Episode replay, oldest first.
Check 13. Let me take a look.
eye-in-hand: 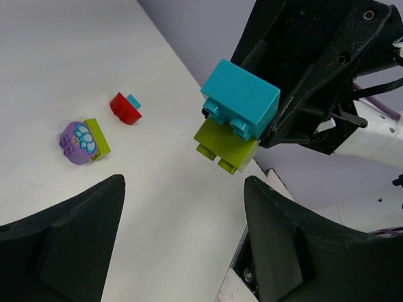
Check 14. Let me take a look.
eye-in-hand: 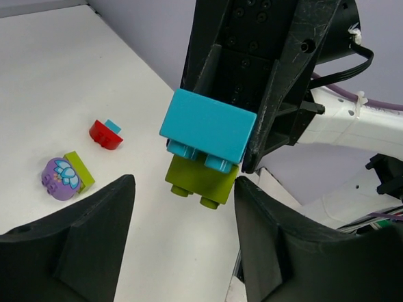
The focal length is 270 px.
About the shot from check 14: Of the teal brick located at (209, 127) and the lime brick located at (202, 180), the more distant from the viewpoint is the lime brick.
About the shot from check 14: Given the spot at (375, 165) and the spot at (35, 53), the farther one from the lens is the spot at (35, 53).
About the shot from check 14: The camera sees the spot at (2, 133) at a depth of 0.40 m.
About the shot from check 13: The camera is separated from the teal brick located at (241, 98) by 0.12 m.
